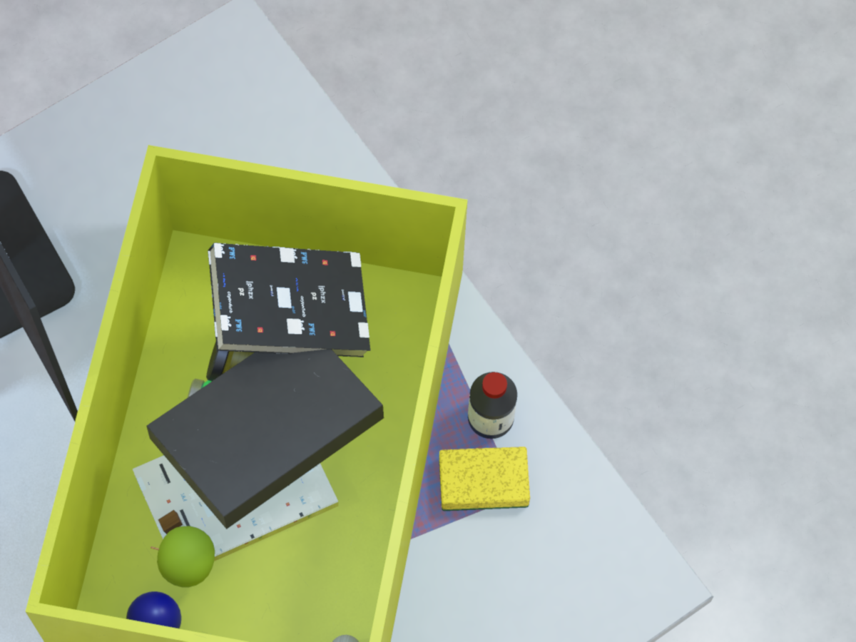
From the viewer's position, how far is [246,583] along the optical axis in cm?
264.2

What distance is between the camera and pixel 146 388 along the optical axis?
2739 mm

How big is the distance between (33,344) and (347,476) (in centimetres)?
42.5

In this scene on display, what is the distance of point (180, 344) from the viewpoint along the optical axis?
276.3 cm

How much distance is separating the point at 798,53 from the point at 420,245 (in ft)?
4.14

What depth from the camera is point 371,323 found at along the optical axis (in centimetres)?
277.8

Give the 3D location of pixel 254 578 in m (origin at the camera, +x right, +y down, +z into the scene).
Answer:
(-0.215, 0.319, 2.645)

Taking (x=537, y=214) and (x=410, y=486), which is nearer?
(x=410, y=486)

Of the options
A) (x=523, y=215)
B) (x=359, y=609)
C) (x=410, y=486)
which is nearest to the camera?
(x=410, y=486)

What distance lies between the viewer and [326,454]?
2.54 m

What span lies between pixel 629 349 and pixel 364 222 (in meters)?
0.94

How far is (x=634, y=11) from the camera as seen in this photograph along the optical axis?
12.359ft

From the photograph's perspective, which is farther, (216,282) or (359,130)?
(359,130)

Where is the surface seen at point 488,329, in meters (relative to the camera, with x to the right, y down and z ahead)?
(0.079, 0.011, 2.780)

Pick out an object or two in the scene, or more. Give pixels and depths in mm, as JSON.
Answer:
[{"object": "sponge", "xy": [484, 479], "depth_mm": 2669}, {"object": "bottle", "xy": [492, 404], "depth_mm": 2635}]

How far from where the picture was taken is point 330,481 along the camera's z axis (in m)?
2.69

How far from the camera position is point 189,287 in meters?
2.79

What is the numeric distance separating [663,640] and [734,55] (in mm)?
1057
